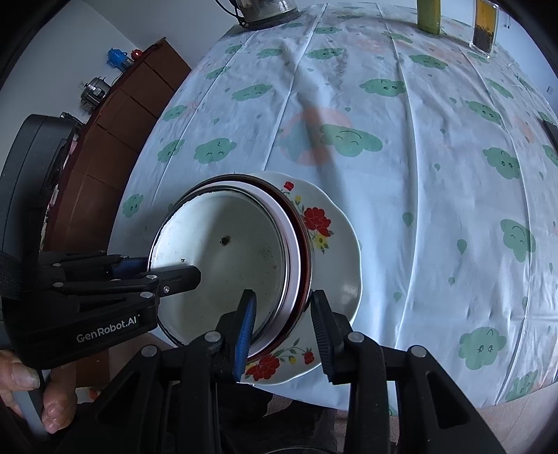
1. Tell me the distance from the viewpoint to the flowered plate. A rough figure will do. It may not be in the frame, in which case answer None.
The camera is 155 mm from the flowered plate.
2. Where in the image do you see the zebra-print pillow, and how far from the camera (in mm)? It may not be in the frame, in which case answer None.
None
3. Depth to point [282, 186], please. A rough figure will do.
Around 175 mm.
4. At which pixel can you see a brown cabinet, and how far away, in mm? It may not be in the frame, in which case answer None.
[115, 132], 1240 mm
